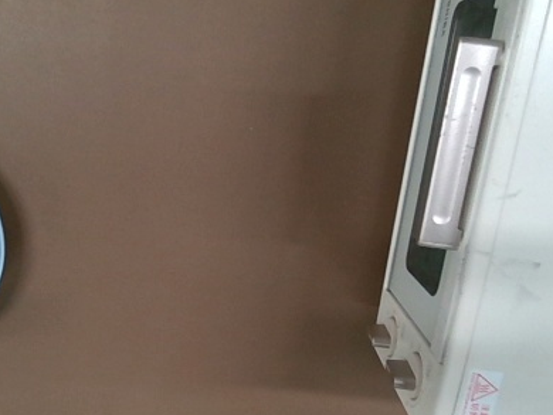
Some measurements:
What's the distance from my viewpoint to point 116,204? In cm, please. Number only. 53.5
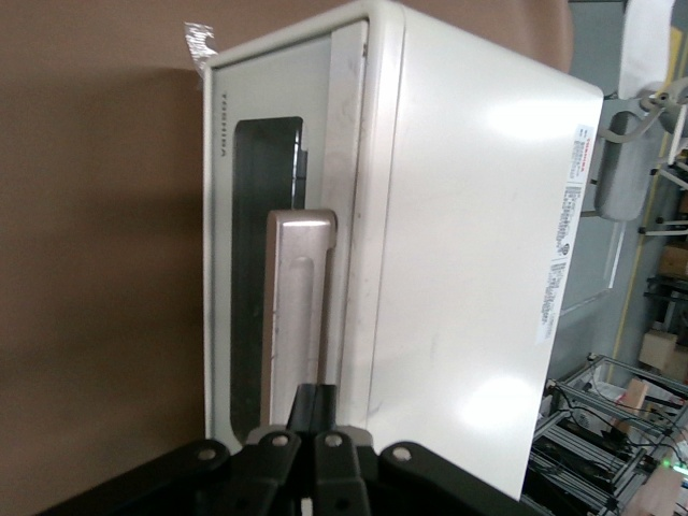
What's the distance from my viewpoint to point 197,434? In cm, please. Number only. 37.1
